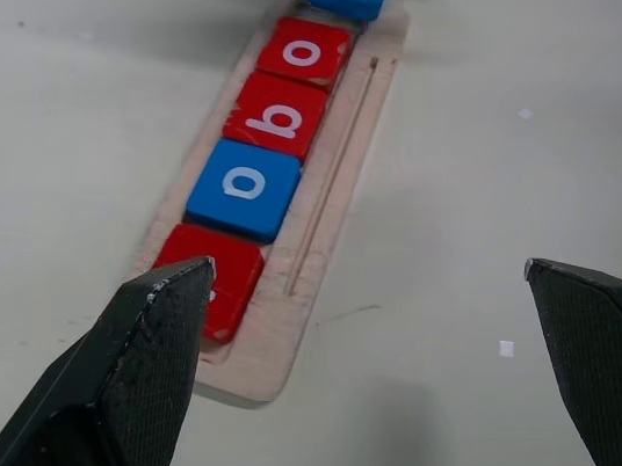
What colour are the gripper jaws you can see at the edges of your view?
The gripper jaws are black.
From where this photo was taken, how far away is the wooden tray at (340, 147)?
17 cm.
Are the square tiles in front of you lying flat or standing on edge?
They are lying flat.
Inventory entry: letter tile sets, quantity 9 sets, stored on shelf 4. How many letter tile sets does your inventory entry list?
9 sets
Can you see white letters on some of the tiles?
Yes, some of the tiles have white letters on them.
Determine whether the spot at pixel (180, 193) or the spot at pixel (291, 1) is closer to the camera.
The spot at pixel (180, 193).
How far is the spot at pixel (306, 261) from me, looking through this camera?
15 cm.
